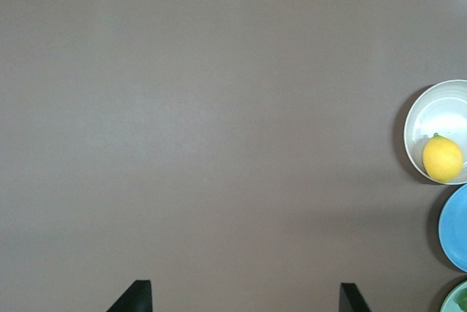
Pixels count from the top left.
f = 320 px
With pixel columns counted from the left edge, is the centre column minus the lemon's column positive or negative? negative
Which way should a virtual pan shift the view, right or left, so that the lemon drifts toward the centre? right
